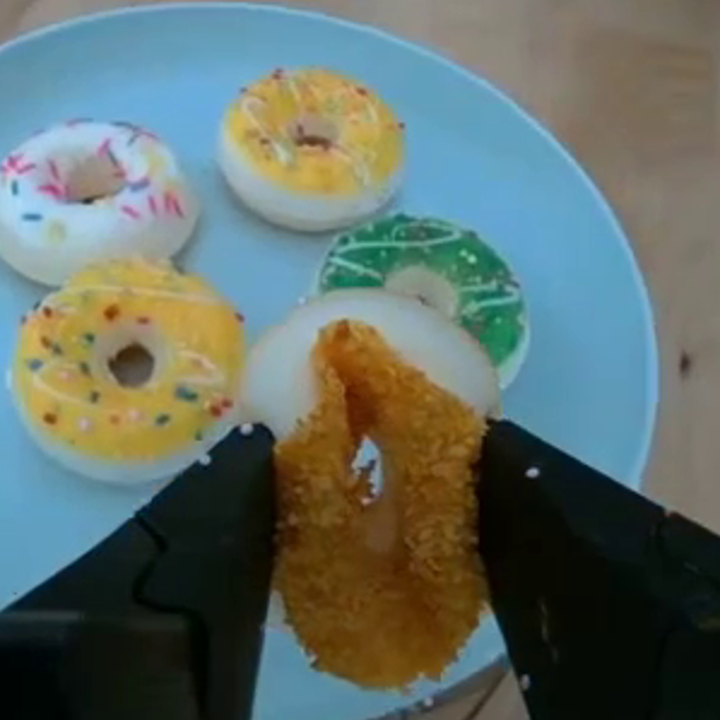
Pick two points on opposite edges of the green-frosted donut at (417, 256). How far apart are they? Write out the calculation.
True size ≈ 4.1 cm
Edge pixels: (341, 234), (526, 326)
Size in pixels = sqrt((526 - 341)^2 + (326 - 234)^2) = 207 px
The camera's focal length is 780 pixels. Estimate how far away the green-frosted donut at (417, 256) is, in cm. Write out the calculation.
Distance = focal length * true size / size in pixels = 780 * 4.1 / 207 = 15.4 cm
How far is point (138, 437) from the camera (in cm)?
13.5
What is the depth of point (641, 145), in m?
0.203
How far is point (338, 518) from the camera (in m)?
0.091
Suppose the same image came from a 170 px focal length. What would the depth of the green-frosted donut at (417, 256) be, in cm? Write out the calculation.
Distance = focal length * true size / size in pixels = 170 * 4.1 / 207 = 3.4 cm
